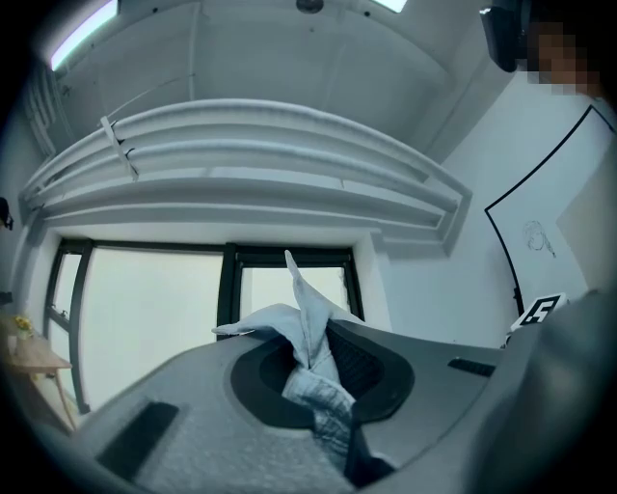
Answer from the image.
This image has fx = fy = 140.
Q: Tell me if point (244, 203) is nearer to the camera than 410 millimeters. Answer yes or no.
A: no
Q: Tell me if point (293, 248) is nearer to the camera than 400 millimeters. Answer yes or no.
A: no
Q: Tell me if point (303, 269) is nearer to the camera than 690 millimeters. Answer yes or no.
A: no
